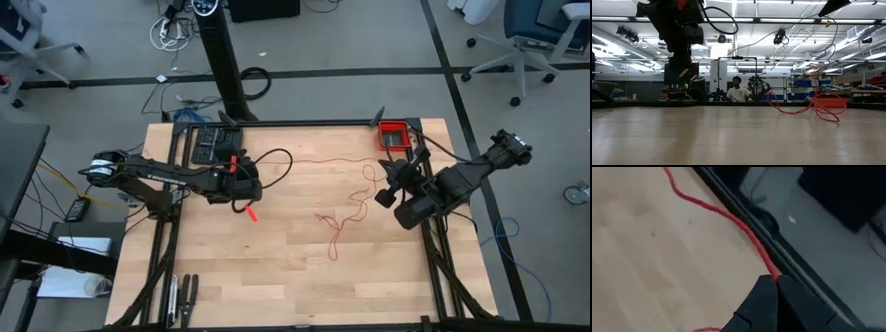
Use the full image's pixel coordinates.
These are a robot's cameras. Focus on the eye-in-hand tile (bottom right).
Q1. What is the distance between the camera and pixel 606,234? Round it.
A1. 43 centimeters

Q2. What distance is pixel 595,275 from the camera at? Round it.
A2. 39 centimeters

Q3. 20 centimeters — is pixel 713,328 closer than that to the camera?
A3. No

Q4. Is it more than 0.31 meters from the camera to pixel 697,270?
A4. Yes

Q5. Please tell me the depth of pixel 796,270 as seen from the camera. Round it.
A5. 52 centimeters

